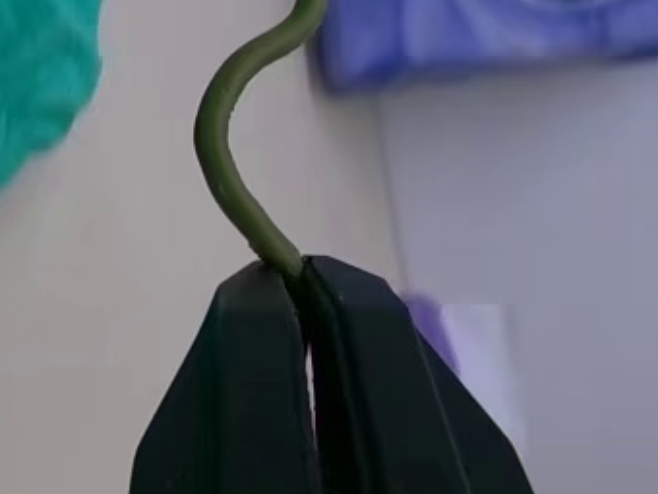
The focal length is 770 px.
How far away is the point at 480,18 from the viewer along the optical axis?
51.0cm

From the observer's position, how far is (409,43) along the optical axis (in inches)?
19.82

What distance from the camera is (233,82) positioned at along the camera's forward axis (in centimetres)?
9.8

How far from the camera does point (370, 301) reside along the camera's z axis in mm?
82

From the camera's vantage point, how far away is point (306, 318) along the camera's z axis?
0.086m

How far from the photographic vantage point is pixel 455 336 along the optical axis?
1.748ft

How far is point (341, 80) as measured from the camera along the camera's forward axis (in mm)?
512
